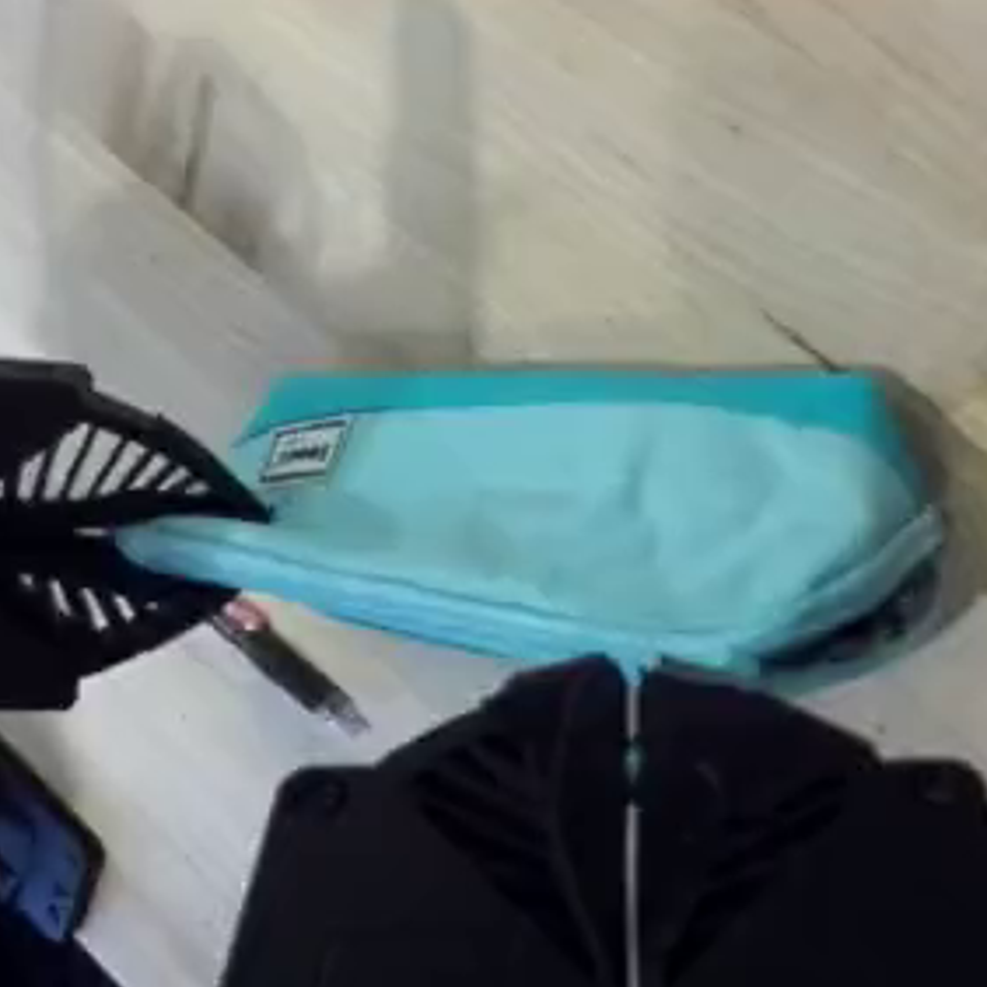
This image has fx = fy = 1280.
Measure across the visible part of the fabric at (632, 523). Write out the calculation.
Real size ≈ 20.0 cm
Endpoints: (155, 523), (939, 523)
Size in the image = 939 - 155 = 784 px
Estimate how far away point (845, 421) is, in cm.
29.5
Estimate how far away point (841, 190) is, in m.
0.31
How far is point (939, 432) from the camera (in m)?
0.31
